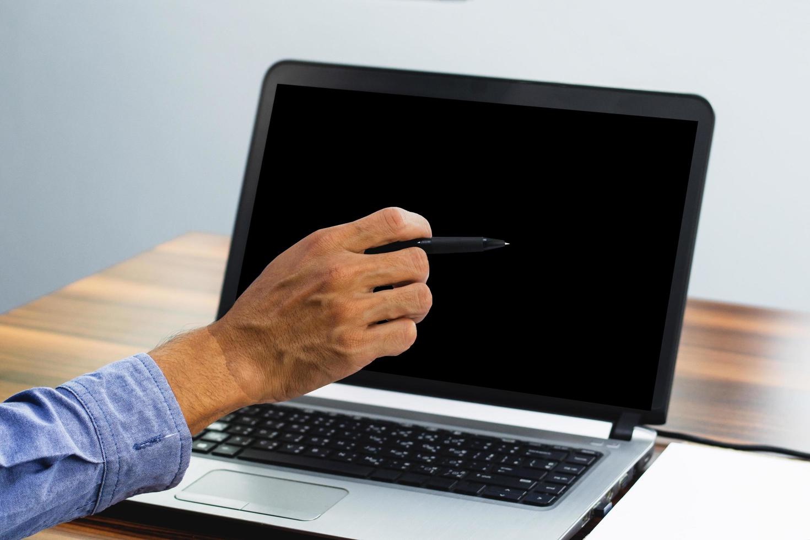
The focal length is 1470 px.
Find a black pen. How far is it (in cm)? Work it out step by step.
Pixel: (443, 244)
Endpoints: (365, 251), (508, 243)
Size in pixels = √((508 - 365)² + (251 - 243)²) = 143 px
Actual size ≈ 9.2 cm
Distance from the camera = focal length × actual size / size in pixels = 1470 × 9.2 / 143 = 94.6 cm
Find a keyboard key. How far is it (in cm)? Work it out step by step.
Pixel: (305, 463)
Endpoints: (241, 453), (370, 471)
Size in pixels = √((370 - 241)² + (471 - 453)²) = 130 px
Actual size ≈ 9.0 cm
Distance from the camera = focal length × actual size / size in pixels = 1470 × 9.0 / 130 = 101.8 cm
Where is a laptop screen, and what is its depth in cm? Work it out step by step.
Pixel: (516, 198)
Endpoints: (266, 139), (668, 298)
Size in pixels = √((668 - 266)² + (298 - 139)²) = 432 px
Actual size ≈ 32.5 cm
Distance from the camera = focal length × actual size / size in pixels = 1470 × 32.5 / 432 = 110.6 cm
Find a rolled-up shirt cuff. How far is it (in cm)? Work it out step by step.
Pixel: (134, 428)
Endpoints: (118, 362), (149, 490)
Size in pixels = √((149 - 118)² + (490 - 362)²) = 132 px
Actual size ≈ 7.7 cm
Distance from the camera = focal length × actual size / size in pixels = 1470 × 7.7 / 132 = 85.8 cm
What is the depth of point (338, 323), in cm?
89.2
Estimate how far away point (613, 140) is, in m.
1.09
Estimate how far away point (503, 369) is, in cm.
109.7
